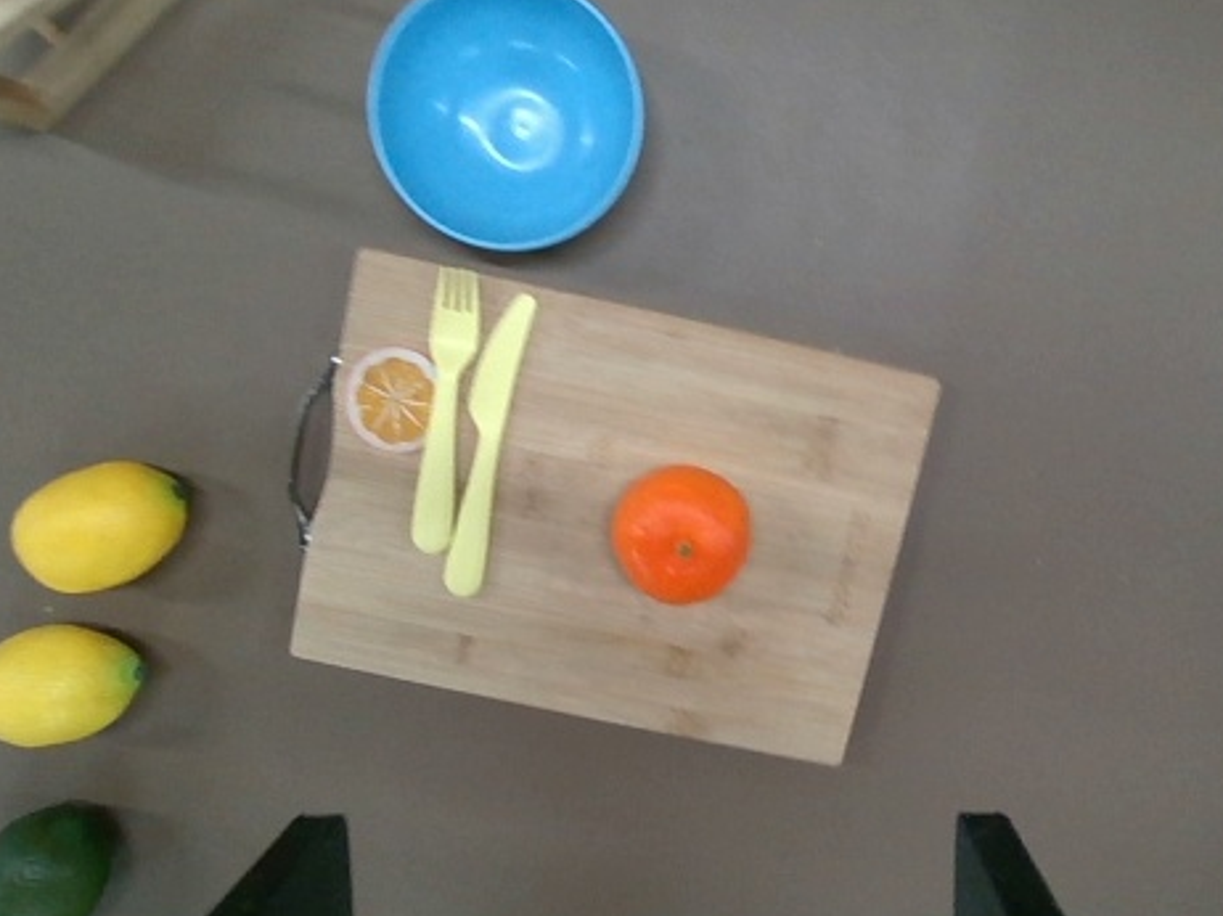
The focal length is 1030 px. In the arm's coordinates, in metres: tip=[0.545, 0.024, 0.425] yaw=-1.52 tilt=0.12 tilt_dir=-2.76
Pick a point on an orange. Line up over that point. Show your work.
Orange: at (679, 522)
Where the gripper would land: (673, 411)
Gap right in the image ≈ 0.003 m
Gap up in the image ≈ -0.048 m
Image right, in the arm's axes = (cos(yaw), sin(yaw)) = (cos(-1.52), sin(-1.52)) = (0.051, -0.999)
Image up, in the arm's axes = (-sin(yaw), cos(yaw)) = (0.999, 0.051)
Move = gap right × image right + gap up × image up = 0.003 × (0.051, -0.999) + (-0.048) × (0.999, 0.051) = (-0.048, -0.005) m
New position = tip + move = (0.545, 0.024) + (-0.048, -0.005) = (0.497, 0.019) m
Distance to move = √((-0.048)² + (-0.005)²) = 0.048 m
Already lined up (within 0.02 m)? 0.048 ≥ 0.02, so no
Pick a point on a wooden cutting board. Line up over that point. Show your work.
Wooden cutting board: at (626, 390)
Where the gripper would land: (673, 411)
Gap right in the image ≈ -0.025 m
Gap up in the image ≈ 0.012 m
Image right, in the arm's axes = (cos(yaw), sin(yaw)) = (cos(-1.52), sin(-1.52)) = (0.051, -0.999)
Image up, in the arm's axes = (-sin(yaw), cos(yaw)) = (0.999, 0.051)
Move = gap right × image right + gap up × image up = -0.025 × (0.051, -0.999) + 0.012 × (0.999, 0.051) = (0.011, 0.026) m
New position = tip + move = (0.545, 0.024) + (0.011, 0.026) = (0.556, 0.050) m
Distance to move = √(0.011² + 0.026²) = 0.028 m
Already lined up (within 0.02 m)? 0.028 ≥ 0.02, so no
